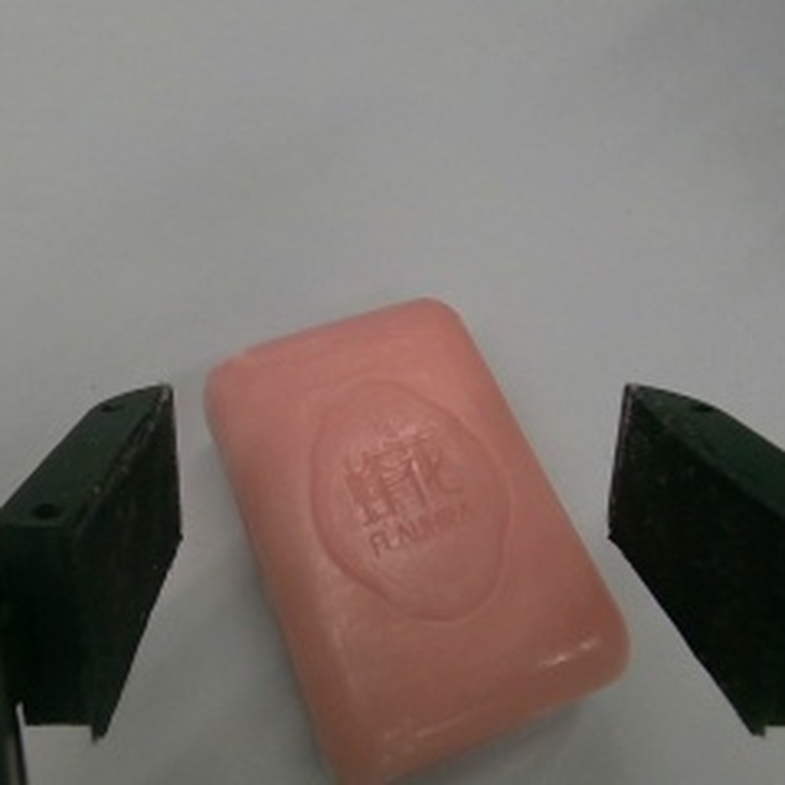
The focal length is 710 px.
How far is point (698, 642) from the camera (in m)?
0.083
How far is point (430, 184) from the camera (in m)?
0.190
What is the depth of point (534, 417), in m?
0.159
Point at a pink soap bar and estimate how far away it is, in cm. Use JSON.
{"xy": [449, 613], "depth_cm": 11.3}
